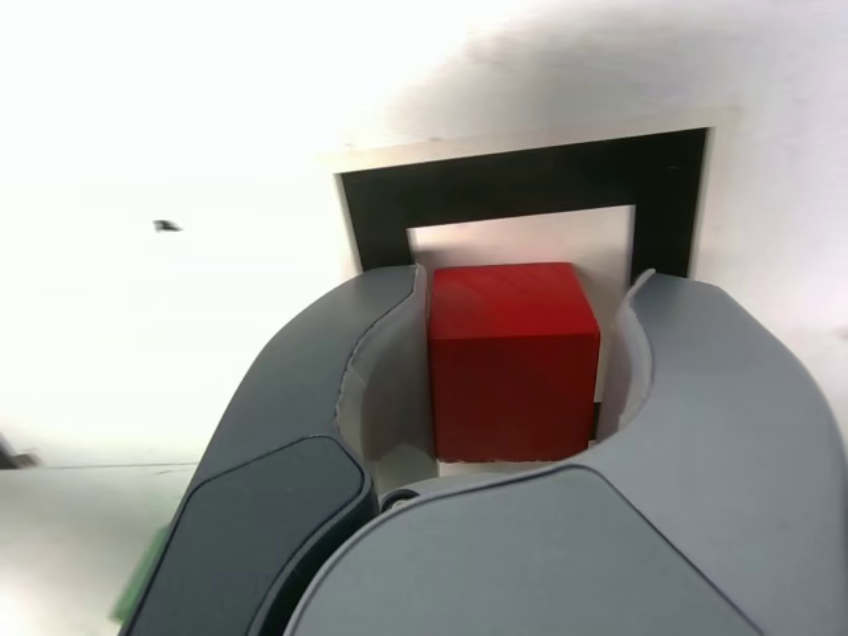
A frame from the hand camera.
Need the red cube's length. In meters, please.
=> 0.054 metres.
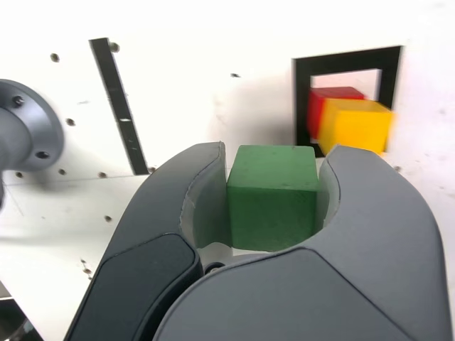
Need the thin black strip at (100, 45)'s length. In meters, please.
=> 0.148 metres.
